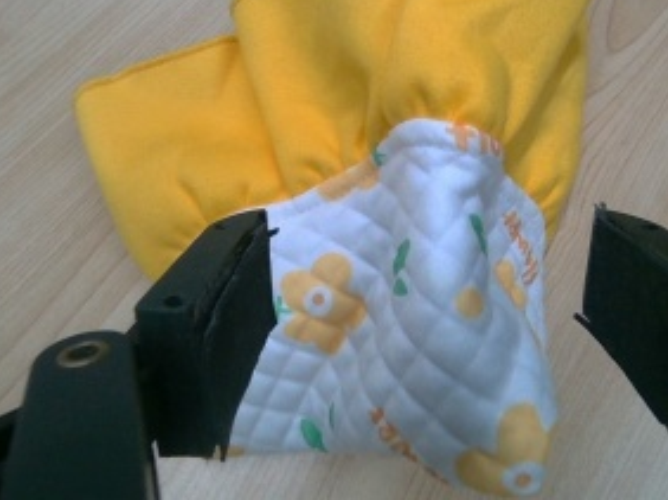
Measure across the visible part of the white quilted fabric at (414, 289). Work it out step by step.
Real size ≈ 8.3 cm
Opposite edges: (390, 450), (441, 122)
Apparent size = √((441 - 390)² + (450 - 122)²) = 332 px
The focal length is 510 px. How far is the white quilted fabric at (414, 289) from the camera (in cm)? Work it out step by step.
Distance = focal length × real size / apparent size = 510 × 8.3 / 332 = 12.8 cm
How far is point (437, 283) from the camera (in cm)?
11.8
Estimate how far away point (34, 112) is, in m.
0.213
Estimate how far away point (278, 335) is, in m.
0.153
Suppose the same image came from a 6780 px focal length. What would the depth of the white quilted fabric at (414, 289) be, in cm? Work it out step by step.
Distance = focal length × real size / apparent size = 6780 × 8.3 / 332 = 169.5 cm
